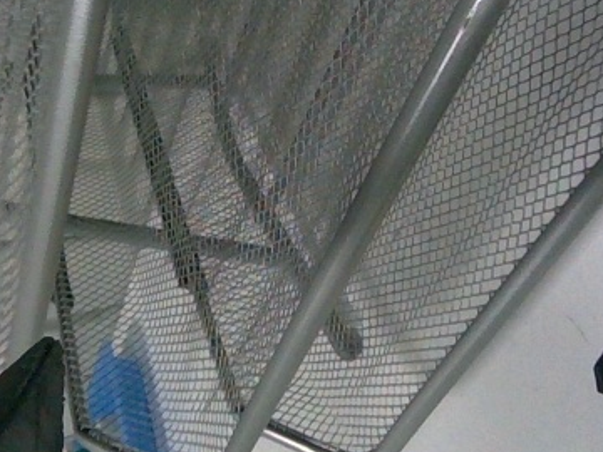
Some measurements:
For the spot at pixel (382, 206) and the spot at pixel (528, 427), whose distance to the camera is larger? Format: JSON
Answer:
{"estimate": "spot at pixel (528, 427)"}
Check whether the distance from the camera to the spot at pixel (386, 208) exceeds 20 cm. Format: JSON
Answer:
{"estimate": false}
The spot at pixel (545, 325) vs the spot at pixel (382, 169): is the first one farther from the camera? Format: JSON
Answer:
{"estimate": true}
Work out how far the spot at pixel (528, 427) is from the spot at pixel (267, 385). Use cm. Format: JSON
Answer:
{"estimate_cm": 9.4}
For this image, is the spot at pixel (267, 385) less than 10 cm away from the camera? Format: JSON
Answer:
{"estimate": false}
